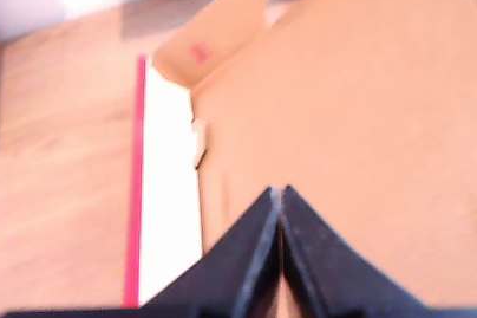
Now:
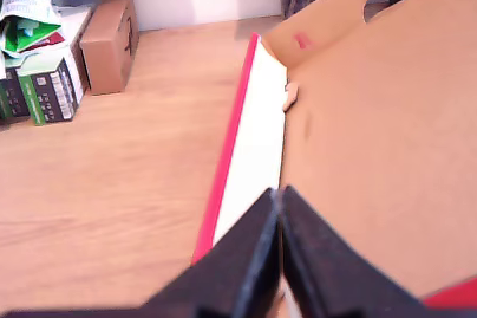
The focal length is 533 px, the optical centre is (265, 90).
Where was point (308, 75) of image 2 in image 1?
[215, 102]
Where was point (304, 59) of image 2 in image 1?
[207, 74]
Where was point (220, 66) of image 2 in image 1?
[109, 89]
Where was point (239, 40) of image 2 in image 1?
[126, 41]
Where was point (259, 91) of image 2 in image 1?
[160, 157]
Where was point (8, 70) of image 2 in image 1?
out of view
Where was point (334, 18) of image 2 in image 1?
[233, 24]
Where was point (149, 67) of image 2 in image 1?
[22, 104]
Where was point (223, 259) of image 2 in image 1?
on the gripper
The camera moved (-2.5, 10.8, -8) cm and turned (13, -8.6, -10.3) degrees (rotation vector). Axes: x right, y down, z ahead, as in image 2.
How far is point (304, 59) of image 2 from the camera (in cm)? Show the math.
Match in image 1: (207, 74)
Lens distortion: small
Corrected for the turn = (207, 74) rotated by (-13, 8.6, 10.3) degrees = (280, 193)
Shift in y = 193 - 59 = 134 px
Pixels from centre = 193 - 90 = 103 px
Depth = (focal length * move down - pixels from centre * move ahead) / shift = (533 * 10.8 - 103 * (-8)) / 134 = (5756.4 - (-824)) / 134 = 6580.4 / 134 = 49.1 cm
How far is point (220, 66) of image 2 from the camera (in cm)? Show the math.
Match in image 1: (109, 89)
Lens distortion: small
Corrected for the turn = (109, 89) rotated by (-13, 8.6, 10.3) degrees = (182, 189)
Shift in y = 189 - 66 = 123 px
Pixels from centre = 189 - 90 = 99 px
Depth = (focal length * move down - pixels from centre * move ahead) / shift = (533 * 10.8 - 99 * (-8)) / 123 = (5756.4 - (-792)) / 123 = 6548.4 / 123 = 53.2 cm
